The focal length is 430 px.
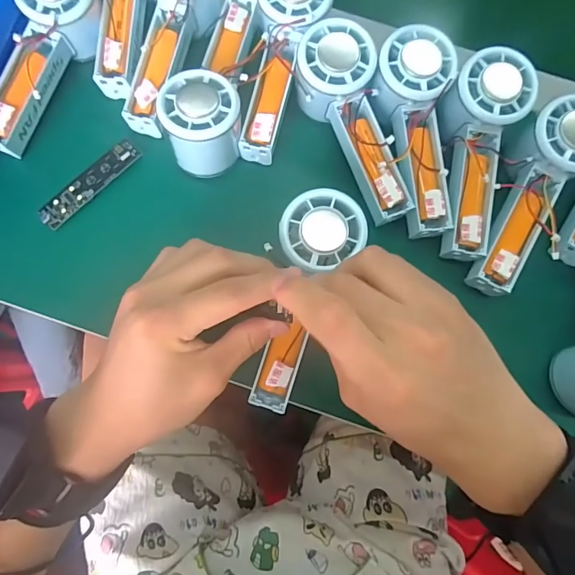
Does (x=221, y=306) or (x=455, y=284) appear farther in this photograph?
(x=455, y=284)

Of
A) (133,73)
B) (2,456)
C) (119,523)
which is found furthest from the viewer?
(119,523)

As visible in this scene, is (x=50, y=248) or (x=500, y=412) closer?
(x=500, y=412)

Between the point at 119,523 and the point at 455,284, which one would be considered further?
the point at 119,523

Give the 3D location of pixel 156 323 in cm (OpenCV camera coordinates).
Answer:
(-6.6, 1.8, 21.7)

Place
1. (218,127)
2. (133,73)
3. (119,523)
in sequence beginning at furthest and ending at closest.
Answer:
(119,523) > (133,73) > (218,127)

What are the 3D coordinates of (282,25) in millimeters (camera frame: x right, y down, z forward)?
(-4, -199, 325)

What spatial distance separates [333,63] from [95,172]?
0.665ft

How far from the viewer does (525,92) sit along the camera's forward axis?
12.41 inches

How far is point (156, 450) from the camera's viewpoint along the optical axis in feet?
1.55

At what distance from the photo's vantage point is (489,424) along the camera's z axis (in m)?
0.22

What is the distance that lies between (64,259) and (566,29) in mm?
1205

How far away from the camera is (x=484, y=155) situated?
33.4 cm

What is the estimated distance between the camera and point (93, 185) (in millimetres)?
342

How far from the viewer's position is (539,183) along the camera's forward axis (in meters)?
0.33

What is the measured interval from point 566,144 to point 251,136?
0.744ft

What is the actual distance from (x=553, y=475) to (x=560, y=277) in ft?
0.59

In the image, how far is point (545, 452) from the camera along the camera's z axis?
223mm

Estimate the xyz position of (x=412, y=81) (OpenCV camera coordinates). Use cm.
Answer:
(9.1, -15.0, 31.5)

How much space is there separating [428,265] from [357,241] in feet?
0.29

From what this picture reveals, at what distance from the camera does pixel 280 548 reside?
0.45m

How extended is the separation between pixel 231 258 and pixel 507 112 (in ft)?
0.77

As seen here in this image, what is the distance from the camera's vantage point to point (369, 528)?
0.43 metres
